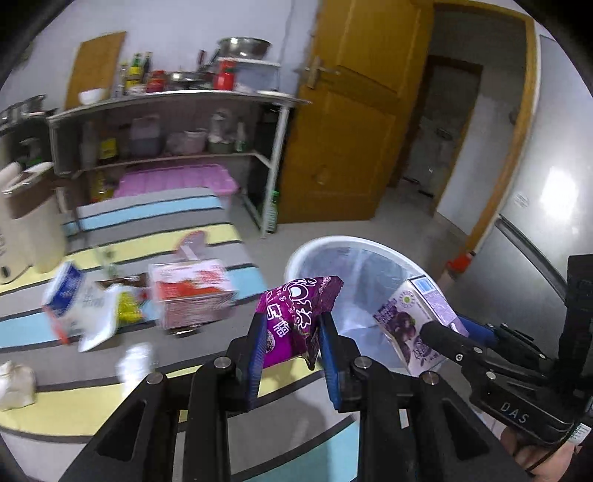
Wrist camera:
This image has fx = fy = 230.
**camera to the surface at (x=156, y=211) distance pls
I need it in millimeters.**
Roughly 328 millimeters from the viewpoint.

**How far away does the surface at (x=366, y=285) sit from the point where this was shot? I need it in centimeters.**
Close to 40.5 centimeters.

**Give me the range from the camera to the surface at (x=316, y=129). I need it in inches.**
It's roughly 41.2 inches from the lens.

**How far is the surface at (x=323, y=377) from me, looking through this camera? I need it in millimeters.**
Roughly 184 millimeters.

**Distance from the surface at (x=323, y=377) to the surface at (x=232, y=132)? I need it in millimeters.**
Around 1184 millimeters, point to point.

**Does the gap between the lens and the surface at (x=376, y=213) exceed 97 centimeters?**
Yes.

